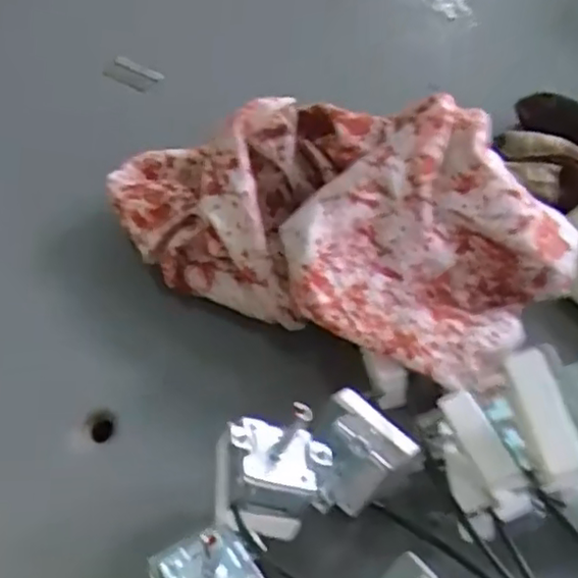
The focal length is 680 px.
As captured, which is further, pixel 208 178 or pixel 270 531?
pixel 208 178

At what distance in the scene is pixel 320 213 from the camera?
282 millimetres

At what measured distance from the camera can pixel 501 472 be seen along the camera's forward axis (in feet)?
0.70

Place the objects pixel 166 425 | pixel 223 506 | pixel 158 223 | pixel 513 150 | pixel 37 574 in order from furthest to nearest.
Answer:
pixel 513 150 → pixel 158 223 → pixel 166 425 → pixel 37 574 → pixel 223 506

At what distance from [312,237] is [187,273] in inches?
2.85

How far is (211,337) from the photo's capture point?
32.1 cm

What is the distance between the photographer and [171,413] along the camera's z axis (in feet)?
0.97

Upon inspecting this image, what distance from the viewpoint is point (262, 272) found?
301mm

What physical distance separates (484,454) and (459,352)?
6.4cm

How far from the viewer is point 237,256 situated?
0.998 feet

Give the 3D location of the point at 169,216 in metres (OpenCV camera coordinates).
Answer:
(-0.058, -0.035, 0.331)

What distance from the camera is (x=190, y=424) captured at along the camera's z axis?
292 millimetres

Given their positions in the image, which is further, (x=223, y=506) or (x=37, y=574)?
(x=37, y=574)

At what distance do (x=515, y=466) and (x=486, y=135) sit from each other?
13.5 cm

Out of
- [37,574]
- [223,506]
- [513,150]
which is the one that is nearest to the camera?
[223,506]

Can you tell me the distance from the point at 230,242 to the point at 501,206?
0.12m

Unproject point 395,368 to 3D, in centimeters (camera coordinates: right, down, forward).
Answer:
(4.3, 3.2, 27.6)

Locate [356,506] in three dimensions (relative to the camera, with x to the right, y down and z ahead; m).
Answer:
(0.025, 0.080, 0.249)

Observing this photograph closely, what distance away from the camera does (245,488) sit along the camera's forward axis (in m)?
0.22

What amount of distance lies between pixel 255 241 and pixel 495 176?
0.345ft

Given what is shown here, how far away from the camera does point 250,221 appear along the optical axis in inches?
12.08

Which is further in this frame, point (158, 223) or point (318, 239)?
point (158, 223)

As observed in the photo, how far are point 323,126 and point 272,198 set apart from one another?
0.04 m
